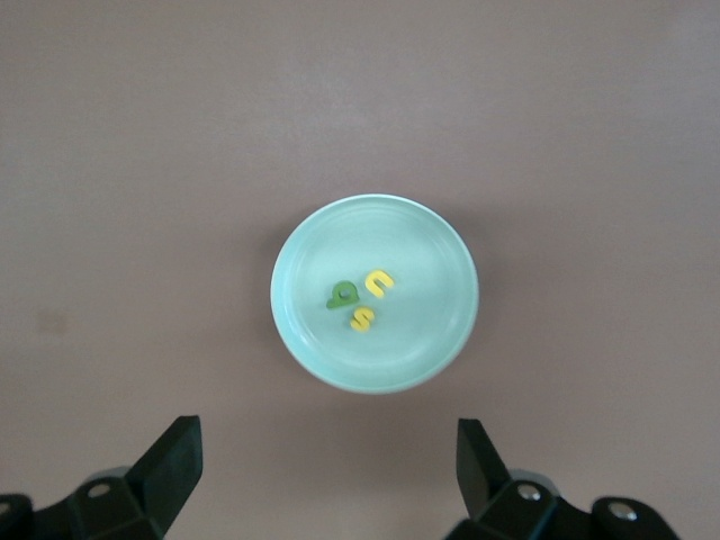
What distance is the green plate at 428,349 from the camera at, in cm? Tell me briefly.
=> In camera coordinates, the green plate at 428,349 has a depth of 43.8 cm.
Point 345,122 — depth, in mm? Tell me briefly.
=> The z-distance from the camera to point 345,122 is 408 mm.
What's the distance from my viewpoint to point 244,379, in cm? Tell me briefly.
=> The camera sees point 244,379 at a depth of 46.4 cm.
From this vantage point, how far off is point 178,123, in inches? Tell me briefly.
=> Seen from the camera, point 178,123 lies at a depth of 16.1 in.
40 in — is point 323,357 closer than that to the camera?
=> yep
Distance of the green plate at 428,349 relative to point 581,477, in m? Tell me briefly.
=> A string stretched from point 581,477 to the green plate at 428,349 would measure 0.238 m.
